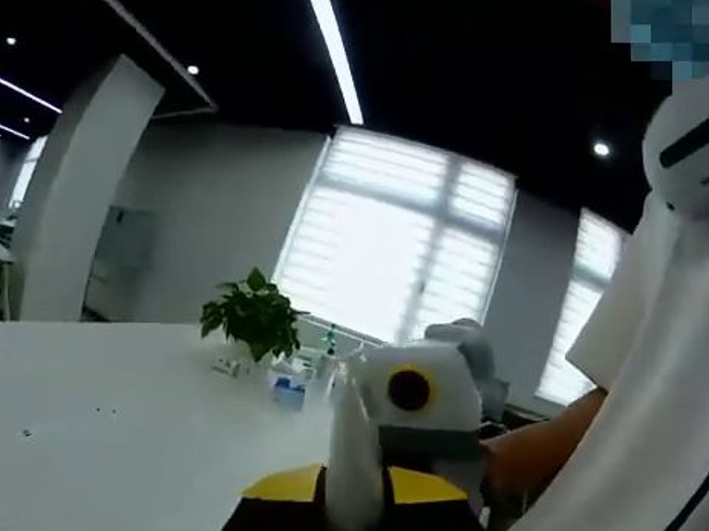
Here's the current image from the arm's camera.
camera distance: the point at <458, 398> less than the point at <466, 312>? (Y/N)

Y.

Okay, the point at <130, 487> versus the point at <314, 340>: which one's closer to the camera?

The point at <130, 487>.

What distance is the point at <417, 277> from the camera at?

8.3 feet.

